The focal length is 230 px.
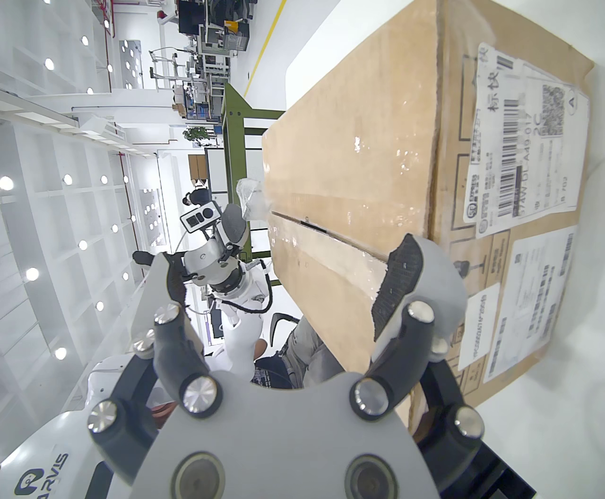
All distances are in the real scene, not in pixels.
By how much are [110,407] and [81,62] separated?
7.106m

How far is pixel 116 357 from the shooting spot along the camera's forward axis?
466mm

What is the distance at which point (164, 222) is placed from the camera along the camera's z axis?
615.0 centimetres

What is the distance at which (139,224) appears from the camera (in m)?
6.126

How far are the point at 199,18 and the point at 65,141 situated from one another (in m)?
3.797

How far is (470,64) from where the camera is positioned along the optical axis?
7.7 centimetres

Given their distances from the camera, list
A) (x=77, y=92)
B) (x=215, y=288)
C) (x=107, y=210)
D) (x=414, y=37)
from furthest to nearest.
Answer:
1. (x=107, y=210)
2. (x=77, y=92)
3. (x=215, y=288)
4. (x=414, y=37)

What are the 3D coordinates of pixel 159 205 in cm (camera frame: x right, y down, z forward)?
(-366.2, -92.9, 611.2)

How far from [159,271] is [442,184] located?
0.128 m

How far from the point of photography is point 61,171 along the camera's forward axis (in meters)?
4.160

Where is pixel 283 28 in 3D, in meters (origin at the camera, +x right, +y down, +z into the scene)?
(-0.081, -1.935, 1.959)

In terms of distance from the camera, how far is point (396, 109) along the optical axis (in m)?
0.097

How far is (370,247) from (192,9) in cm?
436.4

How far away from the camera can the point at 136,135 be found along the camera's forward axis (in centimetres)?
555.0

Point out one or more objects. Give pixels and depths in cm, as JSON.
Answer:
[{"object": "box", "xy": [353, 141], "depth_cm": 13.4}]

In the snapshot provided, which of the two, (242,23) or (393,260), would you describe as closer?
(393,260)

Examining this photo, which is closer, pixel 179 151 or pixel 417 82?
pixel 417 82

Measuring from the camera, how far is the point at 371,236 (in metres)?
0.132
